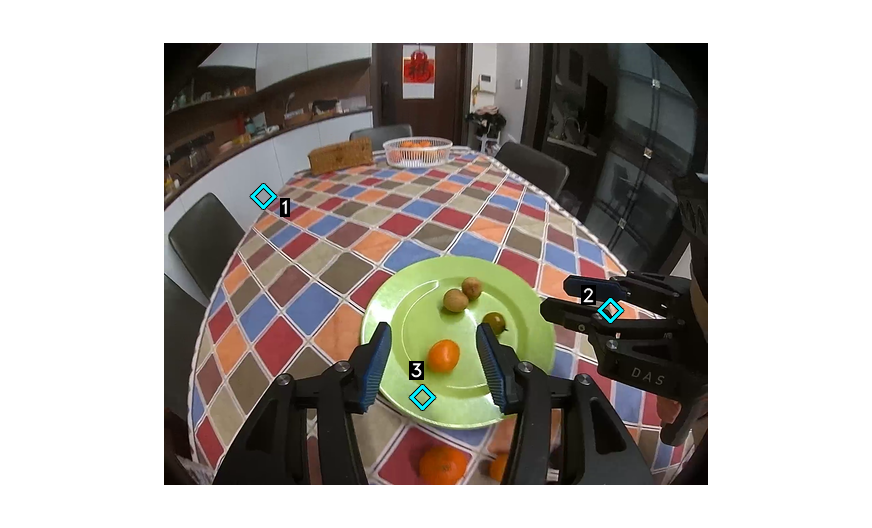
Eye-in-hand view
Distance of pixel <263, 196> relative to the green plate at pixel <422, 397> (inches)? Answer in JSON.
{"estimate_in": 68}
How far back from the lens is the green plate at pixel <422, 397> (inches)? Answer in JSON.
{"estimate_in": 7}
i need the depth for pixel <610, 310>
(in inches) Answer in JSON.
{"estimate_in": 10}
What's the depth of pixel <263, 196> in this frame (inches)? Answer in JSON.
{"estimate_in": 43}
